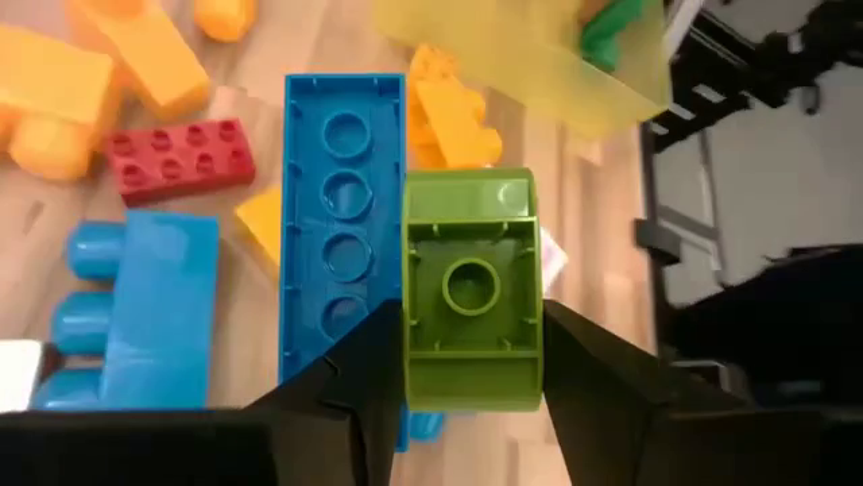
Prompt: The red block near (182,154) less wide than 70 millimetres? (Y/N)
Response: Y

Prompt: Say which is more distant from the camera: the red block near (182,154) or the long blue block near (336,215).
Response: It's the red block.

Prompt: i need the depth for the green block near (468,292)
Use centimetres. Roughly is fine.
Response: Roughly 11 centimetres from the viewpoint.

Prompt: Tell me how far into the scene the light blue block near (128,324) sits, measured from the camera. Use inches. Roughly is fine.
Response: 7 inches or so.

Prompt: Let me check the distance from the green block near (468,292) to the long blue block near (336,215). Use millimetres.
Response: About 48 millimetres.

